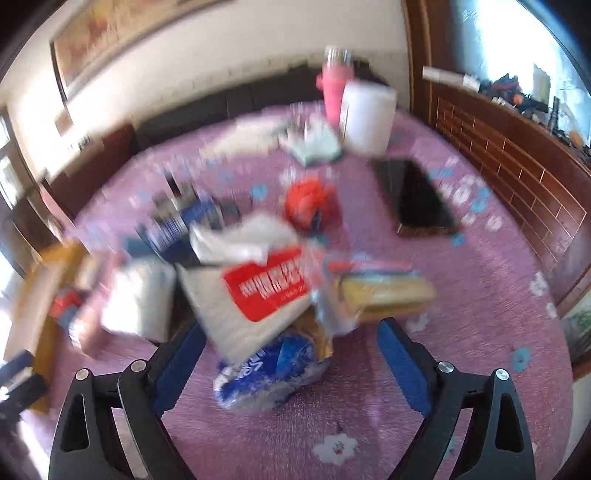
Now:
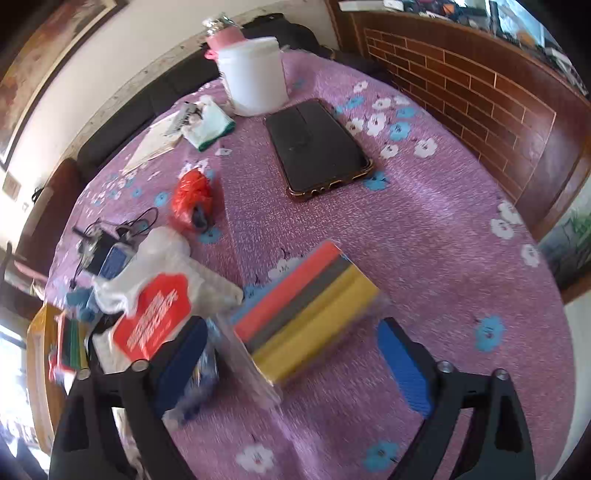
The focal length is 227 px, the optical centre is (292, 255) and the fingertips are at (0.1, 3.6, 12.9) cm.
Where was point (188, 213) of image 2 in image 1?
[310, 214]
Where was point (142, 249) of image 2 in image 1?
[251, 226]
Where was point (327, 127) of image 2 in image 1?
[425, 187]
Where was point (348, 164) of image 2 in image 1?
[441, 220]
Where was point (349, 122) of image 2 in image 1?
[440, 188]
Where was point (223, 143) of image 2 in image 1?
[331, 166]
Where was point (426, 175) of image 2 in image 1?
[492, 243]
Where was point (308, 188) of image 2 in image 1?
[413, 229]
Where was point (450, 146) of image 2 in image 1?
[511, 226]
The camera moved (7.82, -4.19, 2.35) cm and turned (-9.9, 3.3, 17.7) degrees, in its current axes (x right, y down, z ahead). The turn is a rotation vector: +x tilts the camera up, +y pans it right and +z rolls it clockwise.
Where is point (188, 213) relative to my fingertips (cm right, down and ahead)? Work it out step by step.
In image 1: (310, 214)
Lens distortion: too large to triangulate
Depth ~ 18.5 cm
Right of the camera ~ -9.2 cm
Down from the camera ~ -3.7 cm
From the fingertips = (right, down, depth) - fingertips = (-9.2, -3.7, 18.5) - (0.1, 3.6, 12.9) = (-9.3, -7.3, 5.6) cm
Would the fingertips close on that exact spot? no
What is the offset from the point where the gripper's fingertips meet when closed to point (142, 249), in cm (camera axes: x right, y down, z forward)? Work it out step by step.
In image 1: (251, 226)
Lens distortion: too large to triangulate
Depth ~ 18.0 cm
Right of the camera ~ -14.1 cm
Down from the camera ~ -0.5 cm
From the fingertips = (right, down, depth) - fingertips = (-14.1, -0.5, 18.0) - (0.1, 3.6, 12.9) = (-14.2, -4.1, 5.1) cm
Would the fingertips close on that exact spot? no
